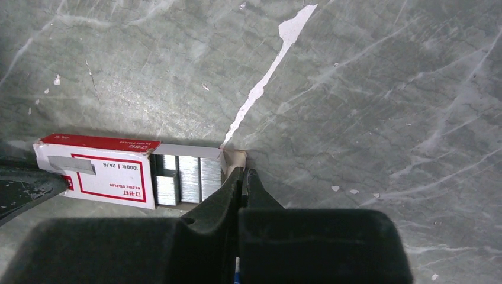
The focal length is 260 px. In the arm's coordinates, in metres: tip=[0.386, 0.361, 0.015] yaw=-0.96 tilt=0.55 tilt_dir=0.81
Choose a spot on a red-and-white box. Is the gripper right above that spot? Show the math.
Red-and-white box: pixel (102, 164)
Where the gripper would land: (247, 169)
Gap right in the image: about -0.081 m
Gap up in the image: about 0.006 m
Image right, in the arm's axes = (cos(yaw), sin(yaw)) = (cos(-0.96), sin(-0.96)) = (0.574, -0.819)
Image up, in the arm's axes = (-sin(yaw), cos(yaw)) = (0.819, 0.574)
Move = gap right * image right + gap up * image up = -0.081 * (0.574, -0.819) + 0.006 * (0.819, 0.574) = (-0.042, 0.070) m
Target = tip + move = (0.386, 0.361) + (-0.042, 0.070) = (0.344, 0.431) m
Distance to move = sqrt((-0.042)^2 + 0.070^2) = 0.082 m
Lined up (within 0.02 m)? 0.082 >= 0.02, so no
